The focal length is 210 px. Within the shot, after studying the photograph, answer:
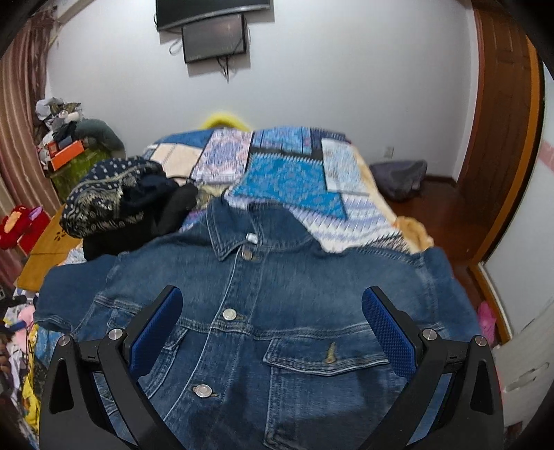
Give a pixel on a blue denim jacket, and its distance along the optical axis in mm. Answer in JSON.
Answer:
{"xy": [277, 277], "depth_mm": 284}

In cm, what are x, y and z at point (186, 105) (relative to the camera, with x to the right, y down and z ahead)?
(-55.9, -82.0, 116.9)

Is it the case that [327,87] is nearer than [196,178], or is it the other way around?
[196,178]

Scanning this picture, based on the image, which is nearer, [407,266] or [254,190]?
[407,266]

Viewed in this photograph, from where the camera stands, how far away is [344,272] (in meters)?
0.278

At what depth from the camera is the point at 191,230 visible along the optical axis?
0.323 m

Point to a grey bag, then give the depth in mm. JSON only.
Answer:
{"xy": [398, 177], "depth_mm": 1188}

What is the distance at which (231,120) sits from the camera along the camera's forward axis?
4.144 feet

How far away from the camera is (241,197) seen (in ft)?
1.380

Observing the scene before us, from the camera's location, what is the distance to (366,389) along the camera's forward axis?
0.417 ft

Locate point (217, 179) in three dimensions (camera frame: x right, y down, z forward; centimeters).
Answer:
(-14.3, -13.6, 55.5)

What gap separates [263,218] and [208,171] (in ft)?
1.099

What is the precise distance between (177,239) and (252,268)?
5.31 inches

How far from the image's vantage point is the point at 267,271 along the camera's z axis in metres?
0.290

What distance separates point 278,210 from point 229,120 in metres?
1.187

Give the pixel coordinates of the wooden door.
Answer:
(498, 138)

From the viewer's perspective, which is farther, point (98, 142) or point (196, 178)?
point (98, 142)

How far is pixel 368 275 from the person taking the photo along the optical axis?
0.258 metres

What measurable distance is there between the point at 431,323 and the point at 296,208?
318 millimetres

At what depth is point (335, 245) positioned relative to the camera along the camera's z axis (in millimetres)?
355

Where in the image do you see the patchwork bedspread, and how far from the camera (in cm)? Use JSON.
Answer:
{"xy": [287, 173], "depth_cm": 56.3}
